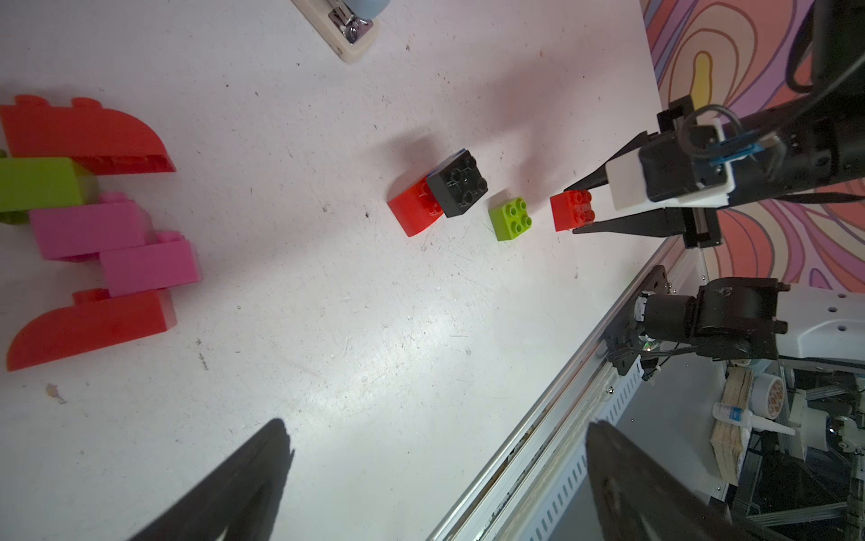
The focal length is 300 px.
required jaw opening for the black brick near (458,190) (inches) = 1.5
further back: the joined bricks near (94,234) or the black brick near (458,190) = black brick
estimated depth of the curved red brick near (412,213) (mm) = 235
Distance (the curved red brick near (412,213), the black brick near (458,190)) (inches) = 1.7
